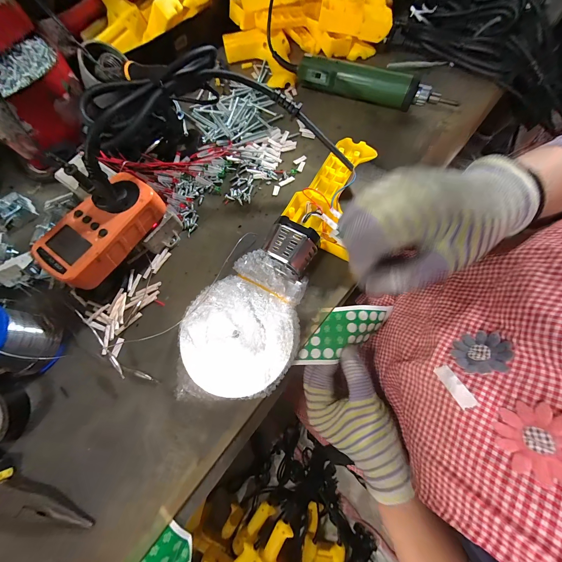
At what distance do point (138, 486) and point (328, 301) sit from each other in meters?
0.253

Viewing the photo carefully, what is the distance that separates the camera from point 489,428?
0.486ft

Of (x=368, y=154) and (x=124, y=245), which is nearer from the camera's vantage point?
(x=124, y=245)

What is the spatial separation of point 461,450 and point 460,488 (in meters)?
0.021

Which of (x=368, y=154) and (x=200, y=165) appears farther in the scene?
(x=200, y=165)

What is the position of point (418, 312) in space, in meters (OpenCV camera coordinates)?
(0.144, 0.033, 0.250)

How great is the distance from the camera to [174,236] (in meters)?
0.309

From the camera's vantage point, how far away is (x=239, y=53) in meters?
0.421

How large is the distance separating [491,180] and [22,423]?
0.469 m

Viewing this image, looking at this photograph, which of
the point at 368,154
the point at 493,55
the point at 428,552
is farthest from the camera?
the point at 493,55

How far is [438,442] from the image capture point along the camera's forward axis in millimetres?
168

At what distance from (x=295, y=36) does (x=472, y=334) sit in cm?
54.5

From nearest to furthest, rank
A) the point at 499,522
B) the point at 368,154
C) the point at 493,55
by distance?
the point at 499,522
the point at 368,154
the point at 493,55

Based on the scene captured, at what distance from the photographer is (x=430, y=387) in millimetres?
185

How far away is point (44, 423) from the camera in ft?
0.790

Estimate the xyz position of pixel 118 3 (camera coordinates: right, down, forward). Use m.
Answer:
(-0.265, -0.454, 0.392)

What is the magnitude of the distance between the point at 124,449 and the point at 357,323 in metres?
0.261

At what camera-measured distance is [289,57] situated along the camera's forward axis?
0.433m

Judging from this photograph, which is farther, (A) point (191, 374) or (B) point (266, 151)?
(B) point (266, 151)

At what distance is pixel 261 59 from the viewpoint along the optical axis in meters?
0.429

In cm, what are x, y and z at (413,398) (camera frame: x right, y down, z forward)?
(10.9, 9.6, 19.6)

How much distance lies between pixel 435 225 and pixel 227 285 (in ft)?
0.637

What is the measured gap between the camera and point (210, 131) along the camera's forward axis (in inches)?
14.64
